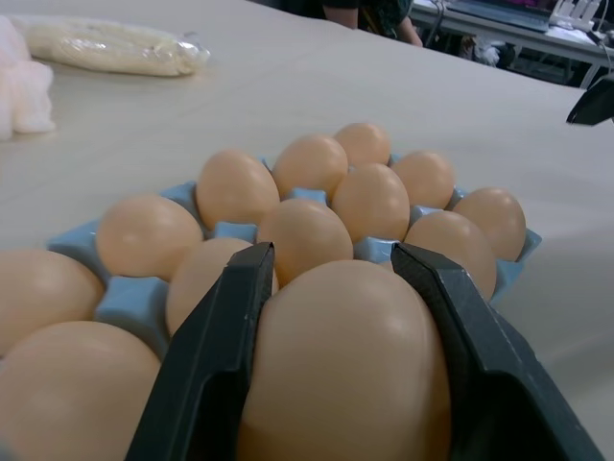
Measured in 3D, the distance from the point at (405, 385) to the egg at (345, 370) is 0.010 m.
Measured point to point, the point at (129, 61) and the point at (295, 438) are 0.389 m apart.
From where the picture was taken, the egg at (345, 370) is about 0.062 m away.
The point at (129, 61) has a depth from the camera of 0.353 m.
